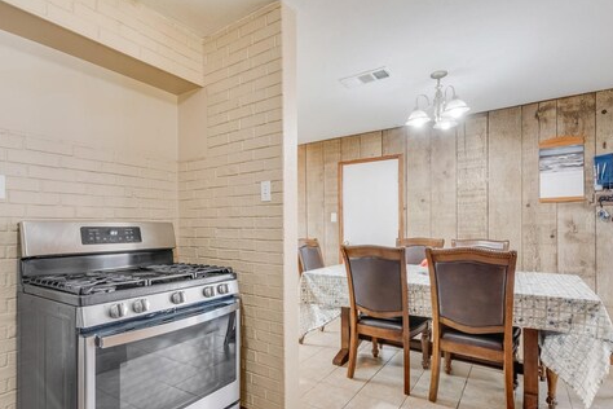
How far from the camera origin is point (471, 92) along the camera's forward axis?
10.5 feet

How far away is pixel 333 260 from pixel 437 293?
291cm

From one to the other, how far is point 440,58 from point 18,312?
2.94 meters

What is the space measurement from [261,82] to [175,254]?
120cm

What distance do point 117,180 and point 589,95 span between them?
4.05m

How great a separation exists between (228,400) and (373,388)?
107cm

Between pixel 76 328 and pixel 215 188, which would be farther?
pixel 215 188

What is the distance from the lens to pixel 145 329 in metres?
1.30

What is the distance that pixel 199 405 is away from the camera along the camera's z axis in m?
1.50

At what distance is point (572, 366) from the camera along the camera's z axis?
1805mm

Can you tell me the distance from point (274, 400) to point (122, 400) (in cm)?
79

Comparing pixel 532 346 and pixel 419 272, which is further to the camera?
pixel 419 272

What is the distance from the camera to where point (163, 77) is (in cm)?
209

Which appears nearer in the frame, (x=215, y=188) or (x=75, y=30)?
(x=75, y=30)

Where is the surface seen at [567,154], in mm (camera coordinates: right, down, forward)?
(2523, -471, 3328)

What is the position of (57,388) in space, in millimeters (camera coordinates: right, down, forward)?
(-929, 691, 1242)

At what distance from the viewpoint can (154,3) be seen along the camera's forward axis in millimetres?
1924

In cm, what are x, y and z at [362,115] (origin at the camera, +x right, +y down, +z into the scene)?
(64, -98, 394)

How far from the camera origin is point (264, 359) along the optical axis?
181 centimetres

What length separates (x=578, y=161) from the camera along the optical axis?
3276mm

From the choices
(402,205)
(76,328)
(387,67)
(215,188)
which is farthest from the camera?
(402,205)

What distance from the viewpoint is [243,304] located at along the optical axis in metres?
1.91

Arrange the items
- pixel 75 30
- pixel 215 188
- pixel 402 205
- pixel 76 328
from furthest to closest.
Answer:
pixel 402 205
pixel 215 188
pixel 75 30
pixel 76 328
